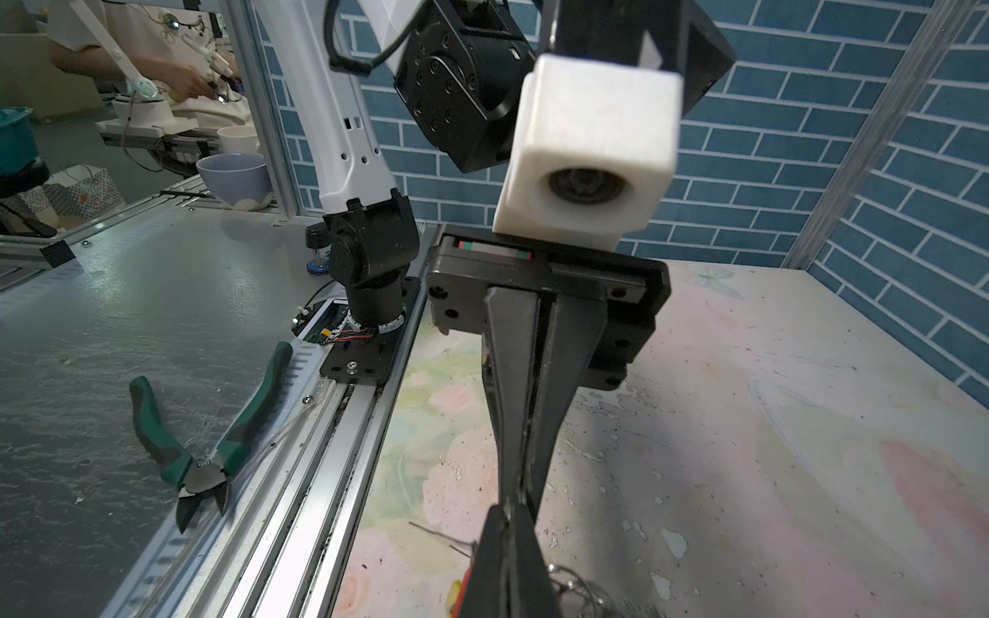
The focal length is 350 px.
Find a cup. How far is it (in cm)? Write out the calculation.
Location: (235, 174)
Opposite edges: (209, 189), (267, 173)
Size in the image = sqrt((267 - 209)**2 + (189 - 173)**2) = 60 px
Actual size ~ 10.6 cm
Depth = focal length * actual size / size in the image = 350 * 10.6 / 60 = 61.8 cm
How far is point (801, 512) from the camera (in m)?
0.307
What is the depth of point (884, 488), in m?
0.332
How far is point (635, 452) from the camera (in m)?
0.338
